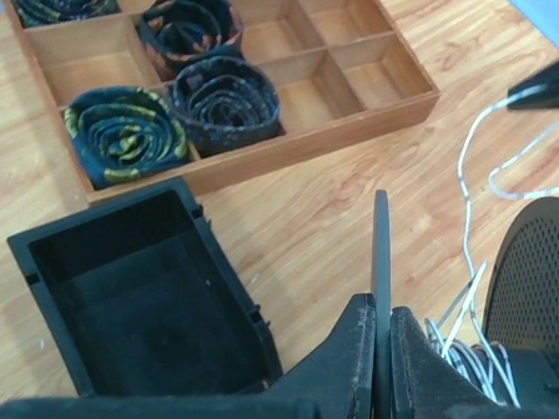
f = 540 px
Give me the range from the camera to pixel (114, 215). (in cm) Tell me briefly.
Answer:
Pixel (114, 215) has a depth from the camera of 41.3cm.
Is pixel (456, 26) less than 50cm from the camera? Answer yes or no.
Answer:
No.
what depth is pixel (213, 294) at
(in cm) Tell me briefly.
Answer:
Looking through the camera, pixel (213, 294) is about 45.3cm away.
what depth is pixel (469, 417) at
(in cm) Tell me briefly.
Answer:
Relative to the camera, pixel (469, 417) sits at a depth of 3.2cm.
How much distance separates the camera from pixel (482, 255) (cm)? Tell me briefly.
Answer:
From the lens, pixel (482, 255) is about 51.7cm away.
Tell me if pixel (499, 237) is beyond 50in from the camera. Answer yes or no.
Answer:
No.
